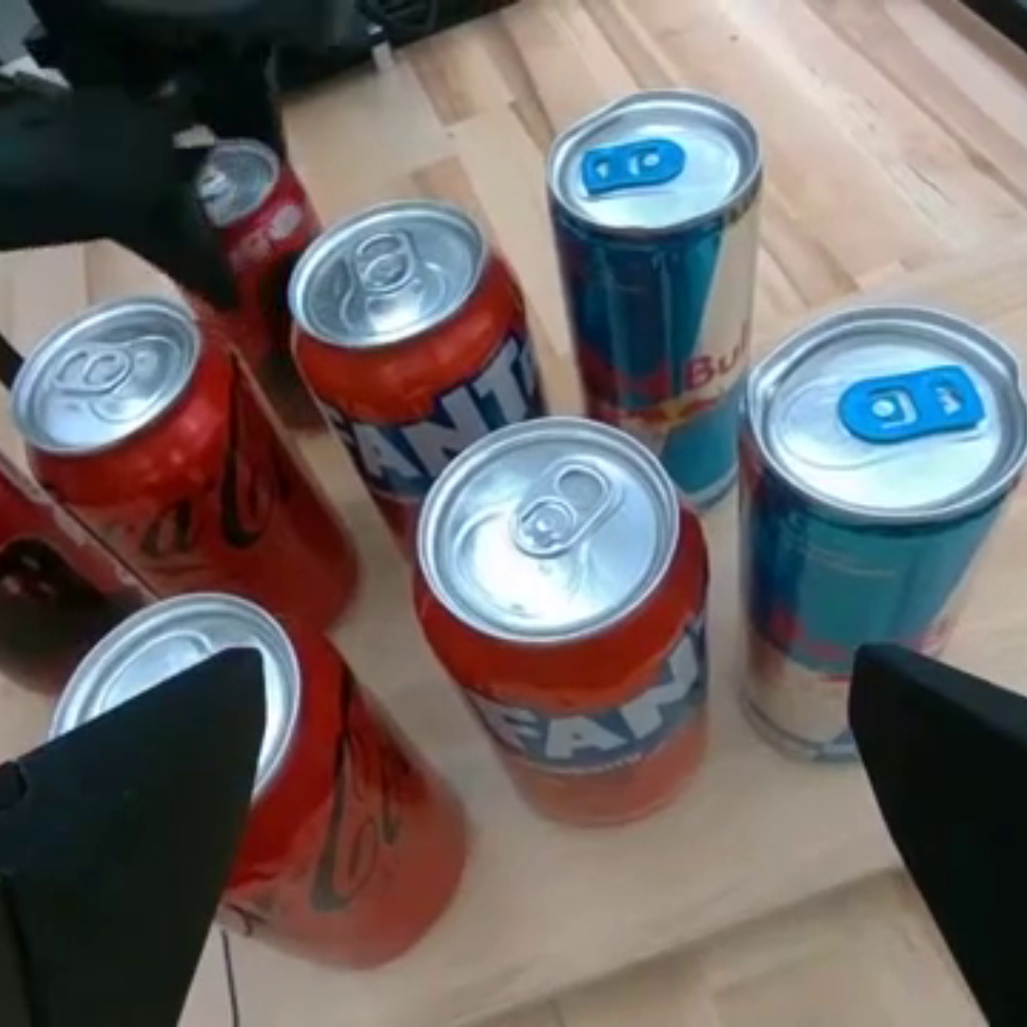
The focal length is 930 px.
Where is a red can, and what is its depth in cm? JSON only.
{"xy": [560, 589], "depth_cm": 18.5}
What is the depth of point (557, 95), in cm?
54.8
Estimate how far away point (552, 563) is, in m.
0.188
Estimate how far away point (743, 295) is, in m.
0.246
